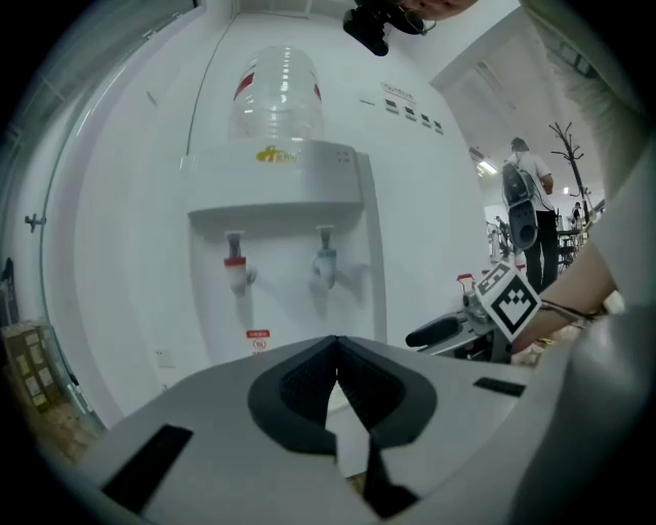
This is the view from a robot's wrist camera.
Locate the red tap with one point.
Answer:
(x=237, y=270)
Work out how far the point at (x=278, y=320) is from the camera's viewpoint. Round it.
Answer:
22 cm
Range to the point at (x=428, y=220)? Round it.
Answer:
65 cm
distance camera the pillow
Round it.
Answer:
not found
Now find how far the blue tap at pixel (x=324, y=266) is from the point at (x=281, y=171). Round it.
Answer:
14 cm
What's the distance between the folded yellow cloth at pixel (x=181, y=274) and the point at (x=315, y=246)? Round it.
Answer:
not in the image
